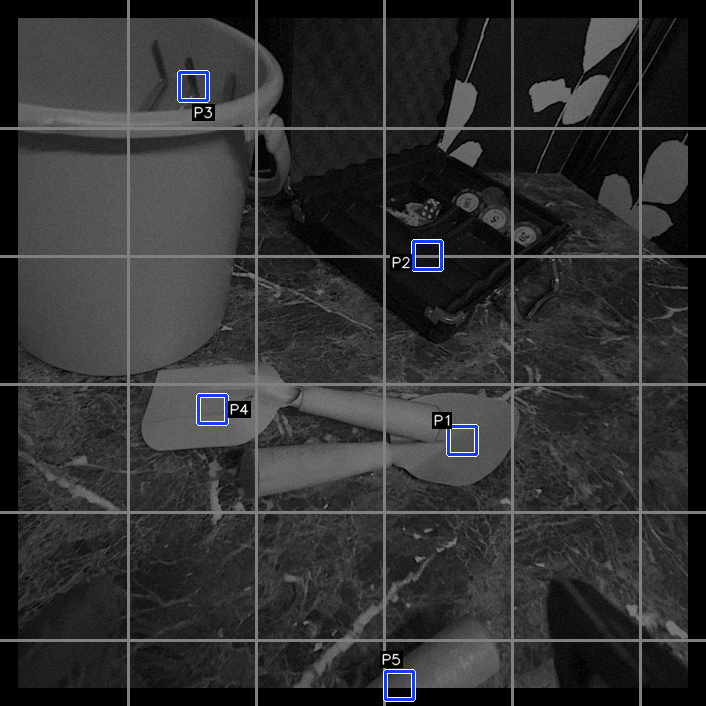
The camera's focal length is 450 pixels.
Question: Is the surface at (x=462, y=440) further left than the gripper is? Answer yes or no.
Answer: no

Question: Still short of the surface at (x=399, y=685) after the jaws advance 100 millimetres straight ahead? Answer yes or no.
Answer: no

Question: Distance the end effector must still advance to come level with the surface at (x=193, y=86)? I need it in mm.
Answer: 315 millimetres along the approach axis.

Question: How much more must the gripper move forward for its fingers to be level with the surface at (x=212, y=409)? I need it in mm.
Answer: 175 millimetres from the fingertips.

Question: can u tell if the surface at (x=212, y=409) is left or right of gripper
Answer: Easy: left.

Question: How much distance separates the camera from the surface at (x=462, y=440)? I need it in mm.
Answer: Depth: 325 millimetres.

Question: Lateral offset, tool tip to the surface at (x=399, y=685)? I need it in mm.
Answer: My estimate is 32 millimetres right.

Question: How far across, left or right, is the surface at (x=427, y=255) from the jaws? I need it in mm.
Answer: About 105 millimetres right, I think.

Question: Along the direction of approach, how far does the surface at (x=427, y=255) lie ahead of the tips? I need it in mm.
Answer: Close to 401 millimetres.

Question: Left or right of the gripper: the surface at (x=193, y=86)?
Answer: Left!

